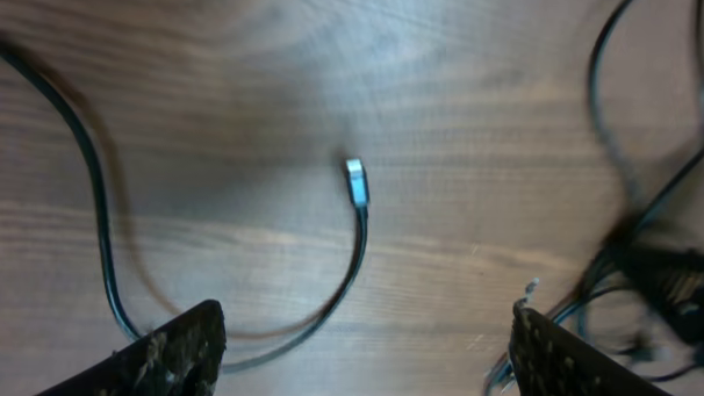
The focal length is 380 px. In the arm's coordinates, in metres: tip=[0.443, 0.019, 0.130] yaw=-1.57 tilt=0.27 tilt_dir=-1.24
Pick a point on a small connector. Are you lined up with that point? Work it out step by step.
Small connector: at (354, 167)
Spot straight below the gripper: (311, 165)
Offset right in the picture ~ 0.025 m
Offset up in the picture ~ -0.002 m
Picture right, in the arm's axes = (cos(yaw), sin(yaw)) = (cos(-1.57), sin(-1.57)) = (0.001, -1.000)
Picture up, in the arm's axes = (-sin(yaw), cos(yaw)) = (1.000, 0.001)
Move = offset right * picture right + offset up * picture up = 0.025 * (0.001, -1.000) + (-0.002) * (1.000, 0.001) = (-0.002, -0.025) m
New position = tip + move = (0.443, 0.019) + (-0.002, -0.025) = (0.441, -0.006) m
Length of the move = sqrt((-0.002)**2 + (-0.025)**2) = 0.025 m
Lined up (within 0.02 m)? 0.025 >= 0.02, so no
